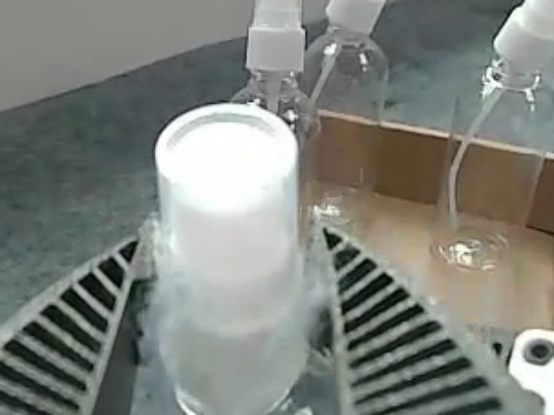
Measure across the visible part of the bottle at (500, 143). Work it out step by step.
Actual size ≈ 3.9 cm
Edges: (453, 131), (543, 154)
Size in the image = sqrt((543 - 453)^2 + (154 - 131)^2) = 93 px
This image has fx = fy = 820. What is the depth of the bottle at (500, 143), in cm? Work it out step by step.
Distance = focal length * actual size / size in the image = 820 * 3.9 / 93 = 34.4 cm
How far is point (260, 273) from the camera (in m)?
0.11
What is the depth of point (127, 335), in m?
0.11
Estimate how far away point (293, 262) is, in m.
0.12
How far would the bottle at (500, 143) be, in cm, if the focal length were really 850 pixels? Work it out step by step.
Distance = focal length * actual size / size in the image = 850 * 3.9 / 93 = 35.6 cm
